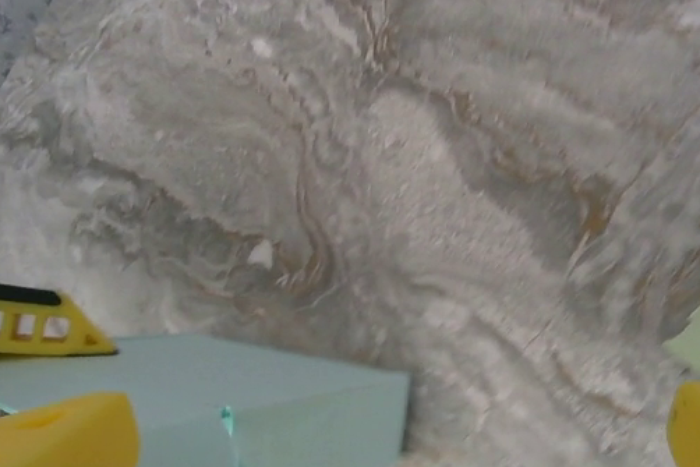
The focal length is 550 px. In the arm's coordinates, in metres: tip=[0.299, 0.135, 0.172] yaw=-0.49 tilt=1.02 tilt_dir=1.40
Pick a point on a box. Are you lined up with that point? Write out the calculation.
Box: at (276, 423)
Going straight down, the gripper lands at: (581, 462)
Error right in the image ≈ -0.078 m
Error up in the image ≈ 0.010 m
Image right, in the arm's axes = (cos(yaw), sin(yaw)) = (cos(-0.49), sin(-0.49)) = (0.882, -0.471)
Image up, in the arm's axes = (-sin(yaw), cos(yaw)) = (0.471, 0.882)
Move = error right * image right + error up * image up = -0.078 * (0.882, -0.471) + 0.010 * (0.471, 0.882) = (-0.064, 0.046) m
Goal = tip + move = (0.299, 0.135) + (-0.064, 0.046) = (0.235, 0.181) m
Length of the move = sqrt((-0.064)^2 + 0.046^2) = 0.079 m
Lined up (within 0.02 m)? 0.079 >= 0.02, so no
